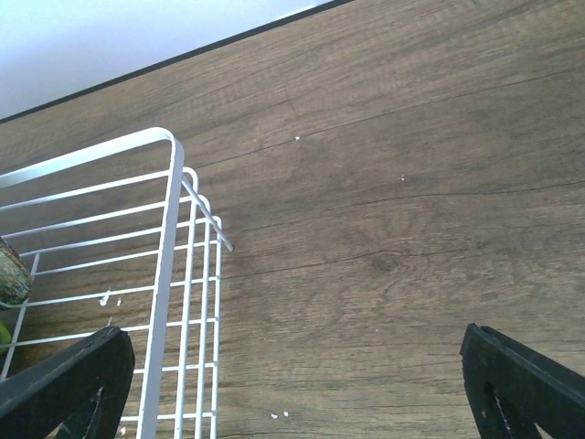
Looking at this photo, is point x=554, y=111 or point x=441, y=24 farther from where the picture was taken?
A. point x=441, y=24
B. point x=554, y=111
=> A.
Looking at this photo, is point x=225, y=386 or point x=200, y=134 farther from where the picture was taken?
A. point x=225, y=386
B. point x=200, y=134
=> B.
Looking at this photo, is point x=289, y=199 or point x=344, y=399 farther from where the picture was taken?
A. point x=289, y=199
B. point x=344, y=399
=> A.
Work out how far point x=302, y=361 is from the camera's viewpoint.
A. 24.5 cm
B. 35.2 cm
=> A.
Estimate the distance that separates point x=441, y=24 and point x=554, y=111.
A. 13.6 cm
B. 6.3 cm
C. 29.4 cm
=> A.
